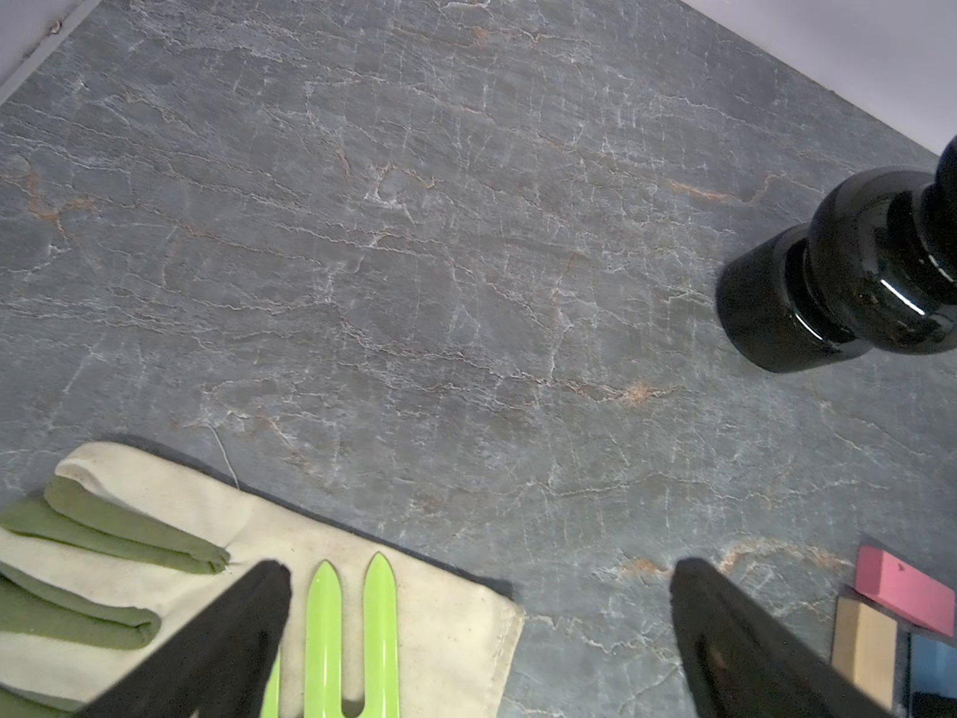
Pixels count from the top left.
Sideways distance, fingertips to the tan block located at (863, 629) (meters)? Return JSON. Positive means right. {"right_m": 0.239}
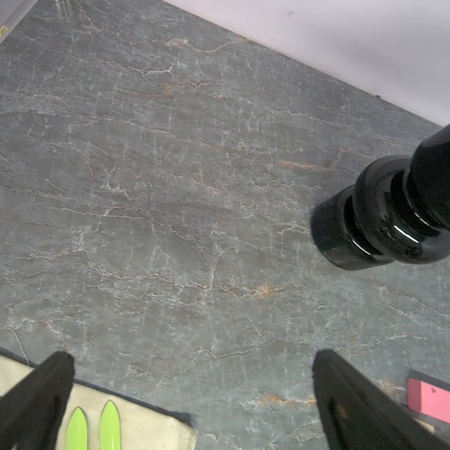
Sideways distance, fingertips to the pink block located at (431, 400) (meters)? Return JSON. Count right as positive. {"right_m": 0.253}
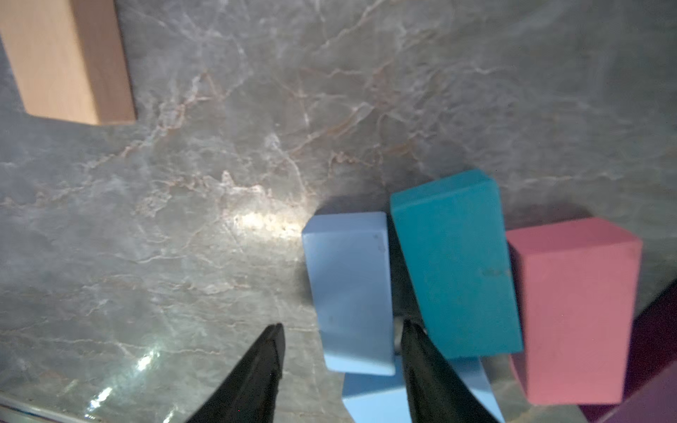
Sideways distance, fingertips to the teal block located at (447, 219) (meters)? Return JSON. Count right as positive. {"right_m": 0.031}
